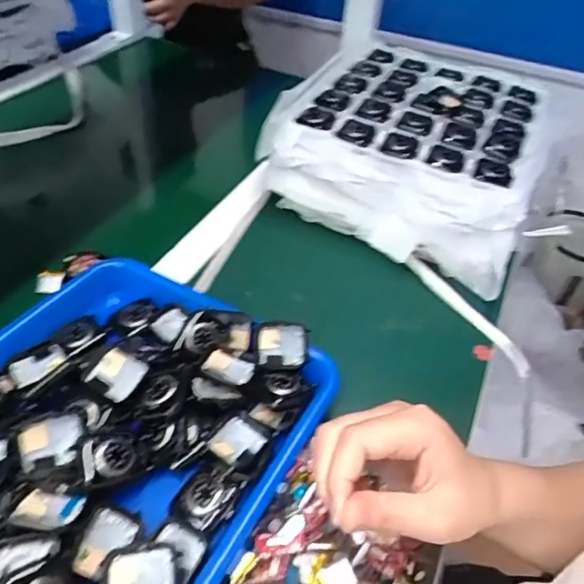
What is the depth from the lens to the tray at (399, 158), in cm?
56.1
